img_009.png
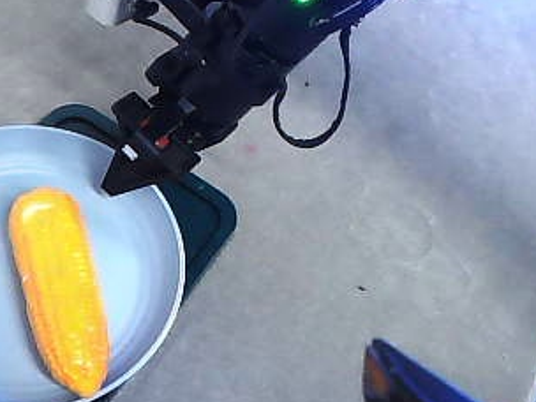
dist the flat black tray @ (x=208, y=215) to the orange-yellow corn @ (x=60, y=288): 5.5 inches
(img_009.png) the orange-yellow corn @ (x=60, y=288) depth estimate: 19.1 inches
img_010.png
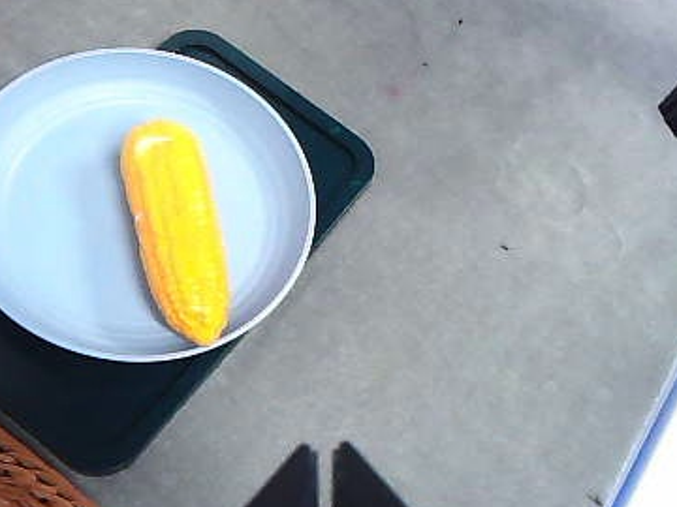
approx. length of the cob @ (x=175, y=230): 5.4 inches
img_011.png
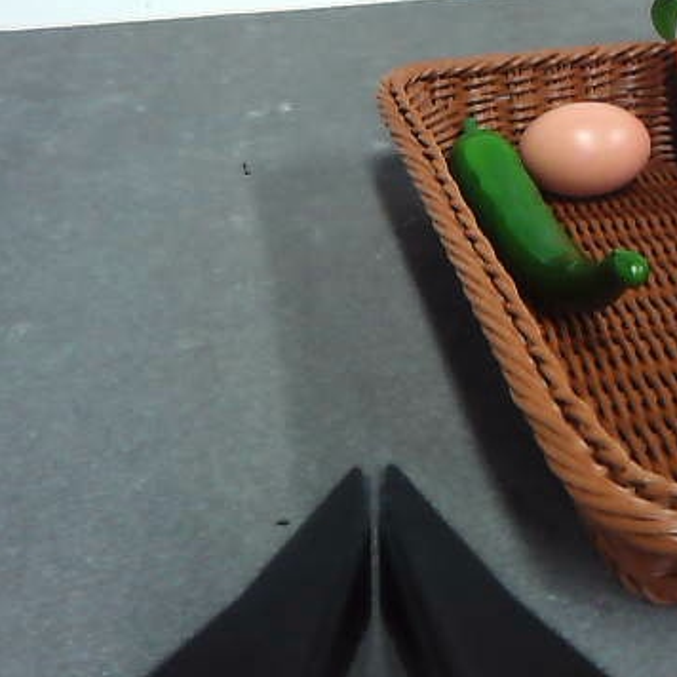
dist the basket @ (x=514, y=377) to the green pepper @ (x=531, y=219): 5.0 inches
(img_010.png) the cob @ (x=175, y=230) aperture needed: 1.9 inches
